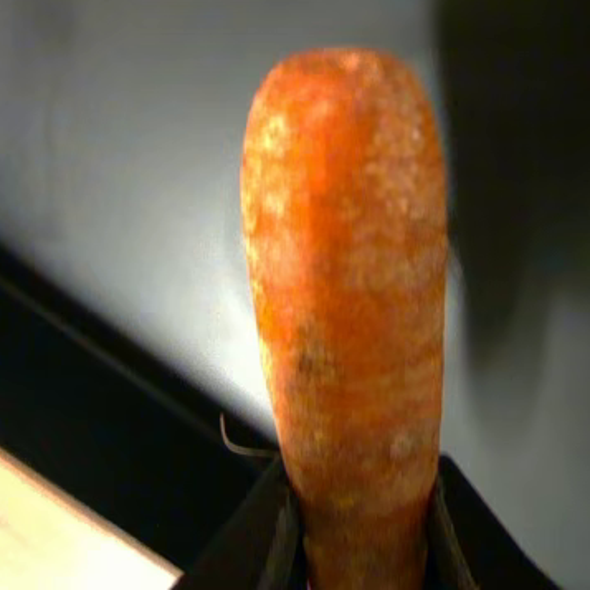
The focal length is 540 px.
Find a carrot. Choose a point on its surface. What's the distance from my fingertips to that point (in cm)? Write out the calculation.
Where the fingertips would meet: pixel (350, 483), depth ~ 9.5 cm
Carrot: pixel (342, 159), depth ~ 6.9 cm
Ahead = object depth - fingertip depth = 6.9 - 9.5 = -2.6 cm
Right of the fingertips ~ -0.1 cm
Down from the fingertips ~ -5.1 cm
Straight-line distance = sqrt(ahead**2 + right**2 + down**2) = sqrt((-2.6)**2 + (-0.1)**2 + (-5.1)**2) = 5.7 cm
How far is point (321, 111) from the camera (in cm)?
6.9
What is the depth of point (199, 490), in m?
0.165
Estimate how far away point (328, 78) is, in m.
0.071
